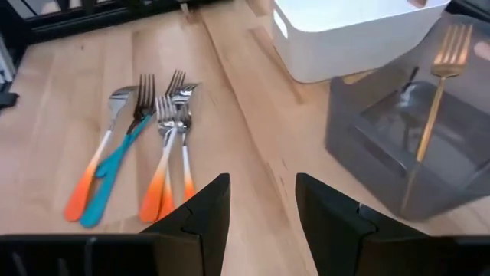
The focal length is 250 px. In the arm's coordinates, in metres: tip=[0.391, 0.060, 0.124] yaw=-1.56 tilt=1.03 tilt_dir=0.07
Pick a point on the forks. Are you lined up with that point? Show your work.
Forks: pixel (167, 147)
Going straight down, the gripper lands at: (271, 258)
Offset right in the picture: about -0.114 m
Offset up in the picture: about 0.122 m
Picture right, in the arm's axes = (cos(yaw), sin(yaw)) = (cos(-1.56), sin(-1.56)) = (0.011, -1.000)
Picture up, in the arm's axes = (-sin(yaw), cos(yaw)) = (1.000, 0.011)
Move = offset right * picture right + offset up * picture up = -0.114 * (0.011, -1.000) + 0.122 * (1.000, 0.011) = (0.121, 0.115) m
Target = tip + move = (0.391, 0.060) + (0.121, 0.115) = (0.512, 0.175) m
Length of the move = sqrt(0.121^2 + 0.115^2) = 0.167 m
Lined up (within 0.02 m)? 0.167 >= 0.02, so no
